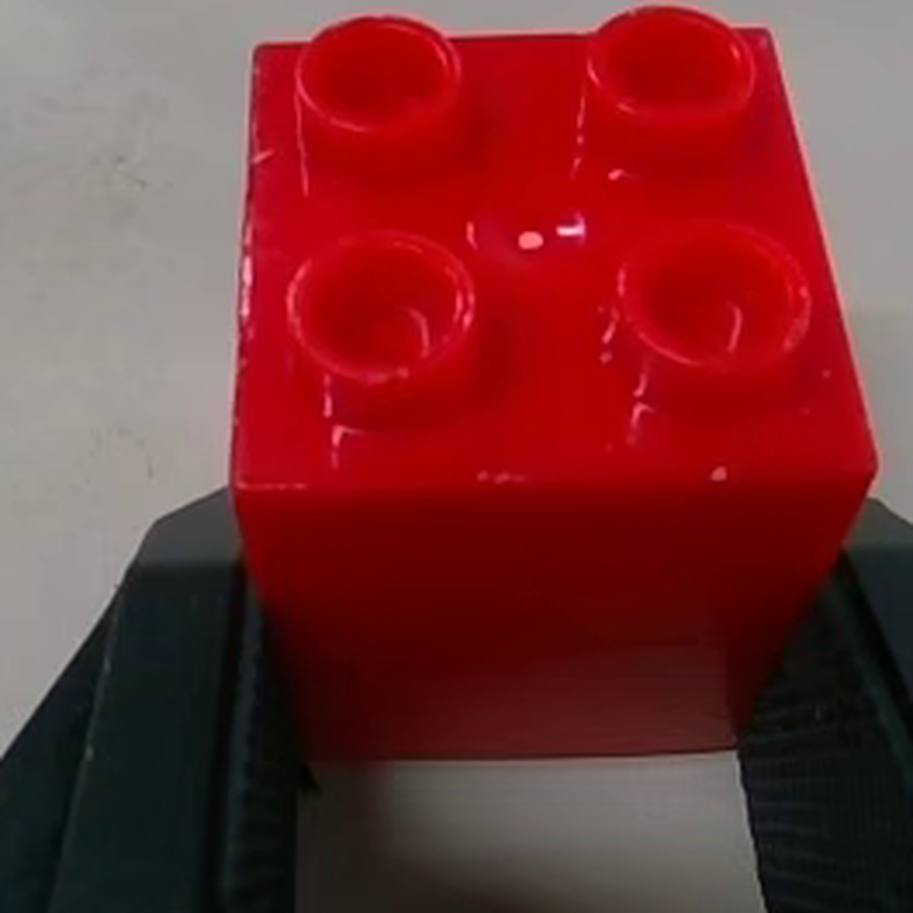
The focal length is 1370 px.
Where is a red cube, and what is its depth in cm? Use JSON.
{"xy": [551, 434], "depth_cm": 6.7}
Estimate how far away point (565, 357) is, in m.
0.069
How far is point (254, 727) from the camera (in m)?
0.070
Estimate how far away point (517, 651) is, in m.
0.077
